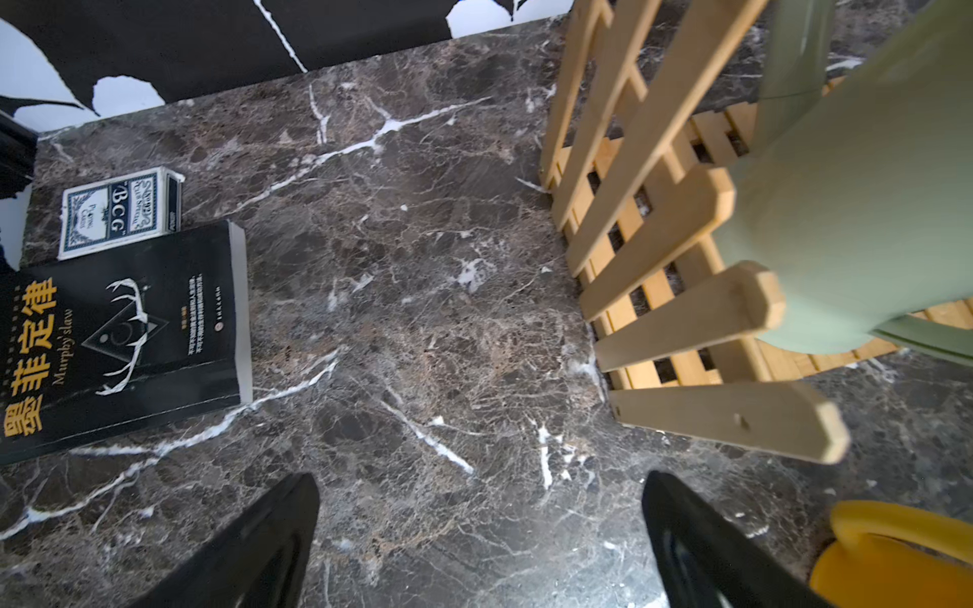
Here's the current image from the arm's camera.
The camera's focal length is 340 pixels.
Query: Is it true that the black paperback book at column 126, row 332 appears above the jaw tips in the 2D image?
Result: Yes.
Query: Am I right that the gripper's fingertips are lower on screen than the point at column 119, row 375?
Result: Yes.
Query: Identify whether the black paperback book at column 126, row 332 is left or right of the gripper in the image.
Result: Left.
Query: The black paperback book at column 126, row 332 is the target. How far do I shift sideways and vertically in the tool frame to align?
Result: 28.0 centimeters to the left, then 6.0 centimeters down.
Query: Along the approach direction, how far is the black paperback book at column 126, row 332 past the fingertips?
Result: ~16.7 centimeters.
